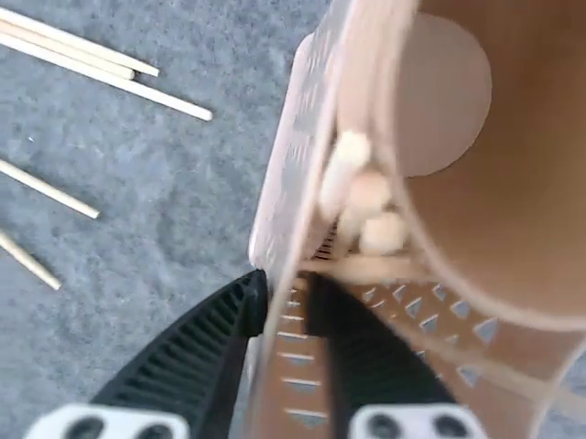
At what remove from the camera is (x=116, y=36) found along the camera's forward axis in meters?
0.216

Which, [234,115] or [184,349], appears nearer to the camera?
[184,349]

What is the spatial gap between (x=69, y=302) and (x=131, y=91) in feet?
0.416

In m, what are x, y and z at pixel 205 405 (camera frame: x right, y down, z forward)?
(-0.019, 0.036, 0.079)

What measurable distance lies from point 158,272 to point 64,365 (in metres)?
0.082

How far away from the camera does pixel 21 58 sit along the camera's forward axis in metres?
0.213

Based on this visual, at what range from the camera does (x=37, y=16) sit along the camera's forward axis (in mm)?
210

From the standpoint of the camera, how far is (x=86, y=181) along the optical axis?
0.752 feet

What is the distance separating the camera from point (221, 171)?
0.236m

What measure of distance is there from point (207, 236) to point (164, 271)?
33 mm

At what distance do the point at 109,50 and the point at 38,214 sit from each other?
98 millimetres

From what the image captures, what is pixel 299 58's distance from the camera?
22.8 cm

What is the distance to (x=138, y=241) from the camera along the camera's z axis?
23.9 cm

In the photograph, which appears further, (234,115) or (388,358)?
(234,115)

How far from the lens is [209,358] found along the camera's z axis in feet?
0.303

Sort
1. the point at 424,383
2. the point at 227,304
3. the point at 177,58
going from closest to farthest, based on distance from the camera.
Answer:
the point at 424,383
the point at 227,304
the point at 177,58

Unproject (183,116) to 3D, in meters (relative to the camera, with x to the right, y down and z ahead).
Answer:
(-0.066, -0.057, 0.228)
